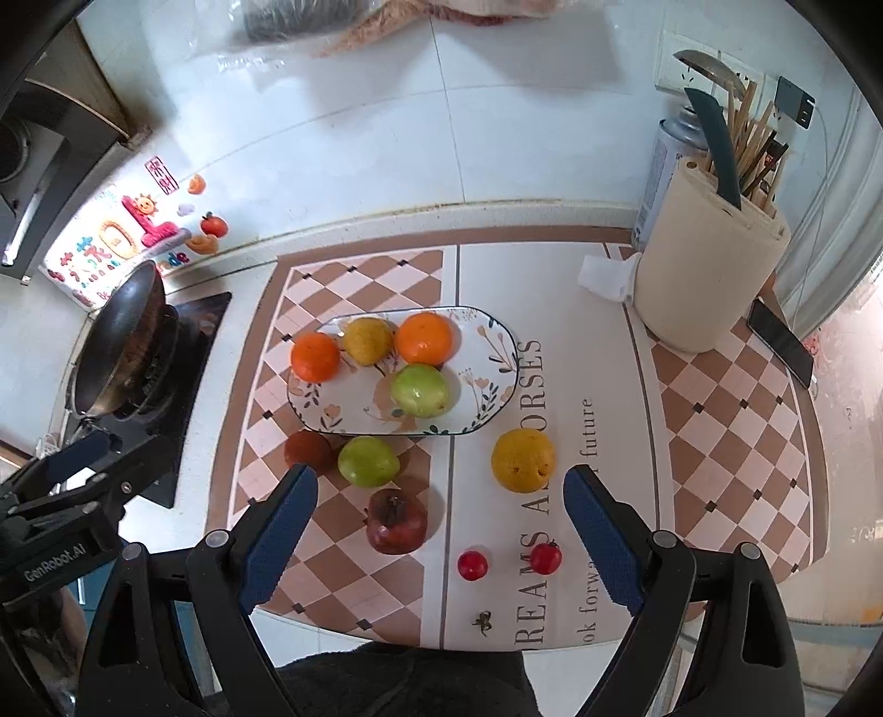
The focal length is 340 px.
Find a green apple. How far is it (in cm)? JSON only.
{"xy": [421, 389], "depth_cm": 33.6}
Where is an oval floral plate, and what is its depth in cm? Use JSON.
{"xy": [499, 386], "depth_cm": 36.5}
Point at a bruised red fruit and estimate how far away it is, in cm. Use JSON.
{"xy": [397, 522], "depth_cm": 28.1}
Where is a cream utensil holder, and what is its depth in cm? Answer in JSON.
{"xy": [709, 275], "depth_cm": 25.3}
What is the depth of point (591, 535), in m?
0.09
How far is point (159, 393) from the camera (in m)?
0.44
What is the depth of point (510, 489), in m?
0.30
